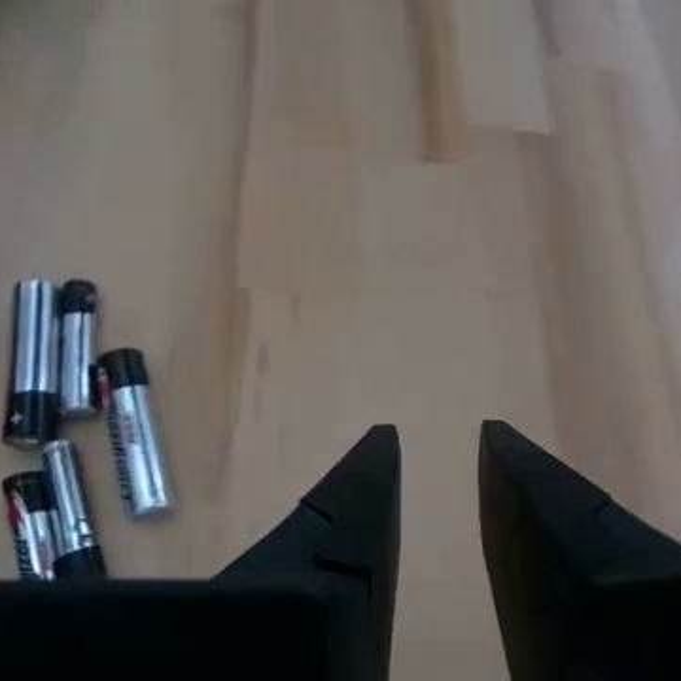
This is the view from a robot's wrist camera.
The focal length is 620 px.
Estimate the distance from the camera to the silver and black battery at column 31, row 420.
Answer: The silver and black battery at column 31, row 420 sits about 16.8 cm away.
